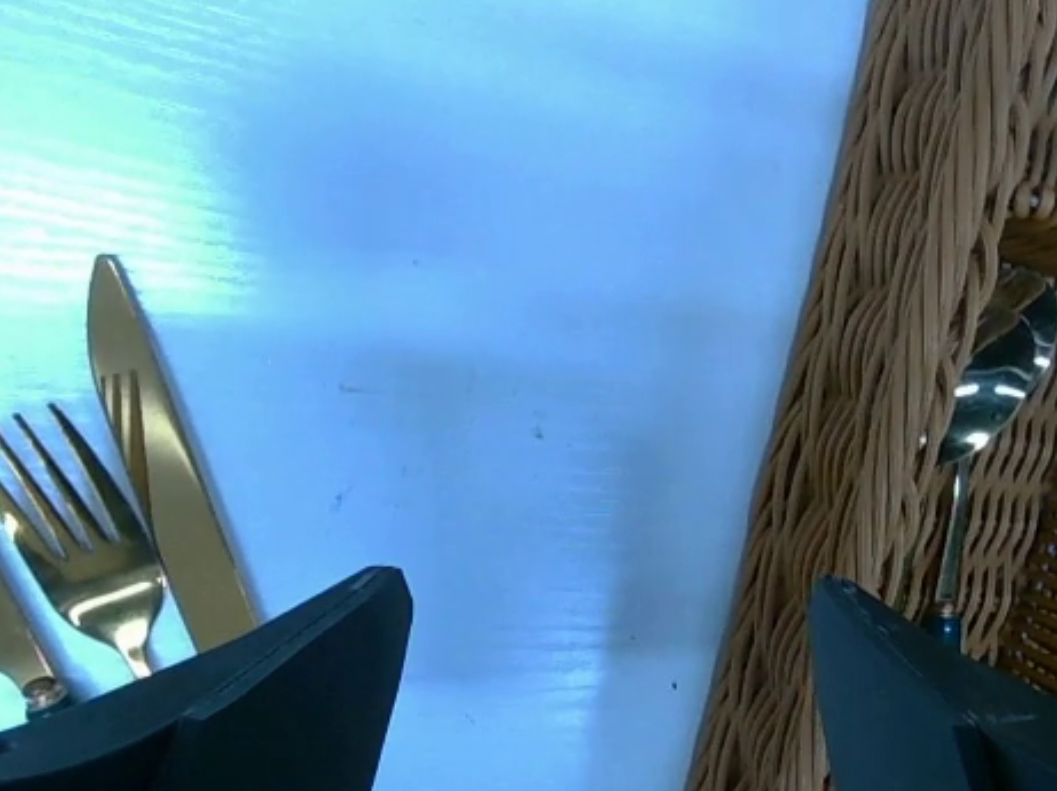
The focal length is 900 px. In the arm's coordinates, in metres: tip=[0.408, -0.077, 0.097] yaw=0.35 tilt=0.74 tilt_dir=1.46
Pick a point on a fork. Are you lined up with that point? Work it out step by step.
Fork: at (99, 576)
Going straight down, the gripper lands at: (491, 488)
Gap right in the picture ≈ -0.088 m
Gap up in the picture ≈ -0.013 m
Picture right, in the arm's axes = (cos(yaw), sin(yaw)) = (cos(0.35), sin(0.35)) = (0.939, 0.343)
Picture up, in the arm's axes = (-sin(yaw), cos(yaw)) = (-0.343, 0.939)
Move = gap right · picture right + gap up · picture up = -0.088 · (0.939, 0.343) + (-0.013) · (-0.343, 0.939) = (-0.078, -0.042) m
Goal = tip + move = (0.408, -0.077) + (-0.078, -0.042) = (0.330, -0.119) m
Length of the move = √((-0.078)² + (-0.042)²) = 0.089 m
Lined up (within 0.02 m)? 0.089 ≥ 0.02, so no
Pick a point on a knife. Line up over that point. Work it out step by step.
Knife: at (170, 484)
Going straight down, the gripper lands at: (491, 488)
Gap right in the picture ≈ -0.071 m
Gap up in the picture ≈ 0.007 m
Picture right, in the arm's axes = (cos(yaw), sin(yaw)) = (cos(0.35), sin(0.35)) = (0.939, 0.343)
Picture up, in the arm's axes = (-sin(yaw), cos(yaw)) = (-0.343, 0.939)
Move = gap right · picture right + gap up · picture up = -0.071 · (0.939, 0.343) + 0.007 · (-0.343, 0.939) = (-0.069, -0.018) m
Goal = tip + move = (0.408, -0.077) + (-0.069, -0.018) = (0.339, -0.095) m
Length of the move = √((-0.069)² + (-0.018)²) = 0.071 m
Lined up to begin with (within 0.02 m)? 0.071 ≥ 0.02, so no
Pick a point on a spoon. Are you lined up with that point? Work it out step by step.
Spoon: at (1016, 335)
Going straight down, the gripper lands at: (491, 488)
Gap right in the picture ≈ 0.129 m
Gap up in the picture ≈ 0.037 m
Picture right, in the arm's axes = (cos(yaw), sin(yaw)) = (cos(0.35), sin(0.35)) = (0.939, 0.343)
Picture up, in the arm's axes = (-sin(yaw), cos(yaw)) = (-0.343, 0.939)
Move = gap right · picture right + gap up · picture up = 0.129 · (0.939, 0.343) + 0.037 · (-0.343, 0.939) = (0.108, 0.079) m
Goal = tip + move = (0.408, -0.077) + (0.108, 0.079) = (0.516, 0.002) m
Length of the move = √(0.108² + 0.079²) = 0.134 m
Lined up (within 0.02 m)? 0.134 ≥ 0.02, so no
